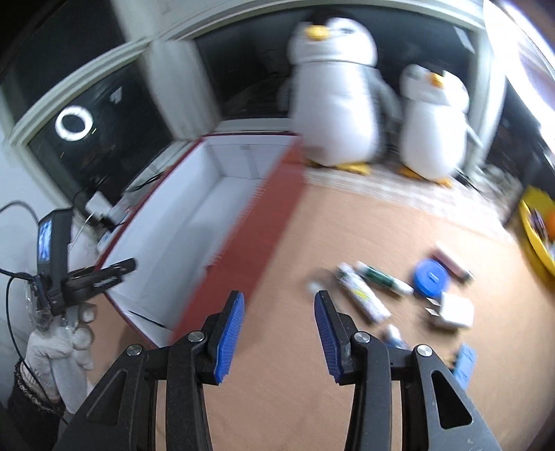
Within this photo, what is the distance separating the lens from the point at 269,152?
1.056 ft

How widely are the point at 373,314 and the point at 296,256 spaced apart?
0.127 m

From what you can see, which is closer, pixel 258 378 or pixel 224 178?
pixel 258 378

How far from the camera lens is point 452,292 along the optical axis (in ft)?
0.683

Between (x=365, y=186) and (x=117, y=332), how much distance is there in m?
0.502

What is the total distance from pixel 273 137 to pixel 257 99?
0.468 m

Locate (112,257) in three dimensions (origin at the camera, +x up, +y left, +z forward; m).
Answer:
(-0.024, 0.238, 0.239)

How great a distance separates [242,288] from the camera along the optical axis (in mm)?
236

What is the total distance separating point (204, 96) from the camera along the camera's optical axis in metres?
0.480

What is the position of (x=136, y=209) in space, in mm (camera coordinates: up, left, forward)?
(47, 212, 266)

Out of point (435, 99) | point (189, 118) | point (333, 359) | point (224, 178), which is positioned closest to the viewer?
point (333, 359)

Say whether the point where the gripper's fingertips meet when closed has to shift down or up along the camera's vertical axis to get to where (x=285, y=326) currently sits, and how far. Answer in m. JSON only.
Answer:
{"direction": "down", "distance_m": 0.066}

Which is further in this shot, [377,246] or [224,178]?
[224,178]

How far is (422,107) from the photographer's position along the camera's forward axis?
0.227 meters

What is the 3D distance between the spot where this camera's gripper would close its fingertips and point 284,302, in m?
0.133

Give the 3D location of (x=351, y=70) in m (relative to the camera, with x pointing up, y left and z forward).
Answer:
(0.253, -0.109, 0.229)

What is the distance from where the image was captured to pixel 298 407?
0.596ft

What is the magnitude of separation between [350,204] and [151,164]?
53.6 cm

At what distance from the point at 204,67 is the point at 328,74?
0.404 metres

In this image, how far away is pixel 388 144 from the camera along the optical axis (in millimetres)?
383

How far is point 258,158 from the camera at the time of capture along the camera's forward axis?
1.116ft

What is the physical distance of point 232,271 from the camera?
0.682ft

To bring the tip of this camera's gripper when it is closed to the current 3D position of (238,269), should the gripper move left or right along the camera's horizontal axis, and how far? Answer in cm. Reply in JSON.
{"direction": "left", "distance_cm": 4.2}

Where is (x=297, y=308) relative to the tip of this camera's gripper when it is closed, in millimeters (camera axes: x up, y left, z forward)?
(-46, -21, 119)

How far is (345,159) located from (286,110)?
154 millimetres

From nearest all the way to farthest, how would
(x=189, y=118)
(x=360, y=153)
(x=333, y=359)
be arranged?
(x=333, y=359) < (x=360, y=153) < (x=189, y=118)
